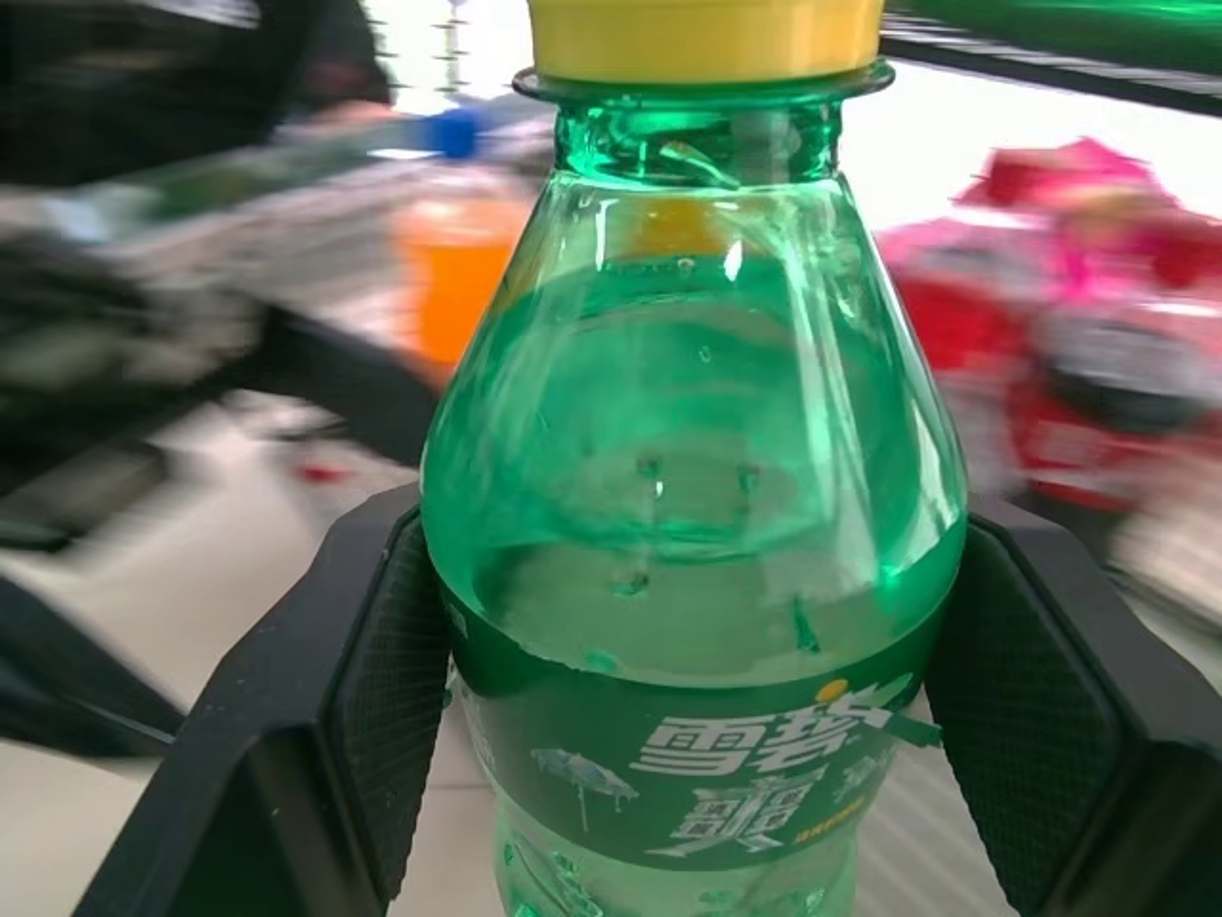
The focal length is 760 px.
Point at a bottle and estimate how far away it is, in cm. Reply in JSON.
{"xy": [625, 702], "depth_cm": 6.5}
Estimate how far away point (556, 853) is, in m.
0.085
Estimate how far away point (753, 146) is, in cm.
6.2
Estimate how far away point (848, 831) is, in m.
0.088
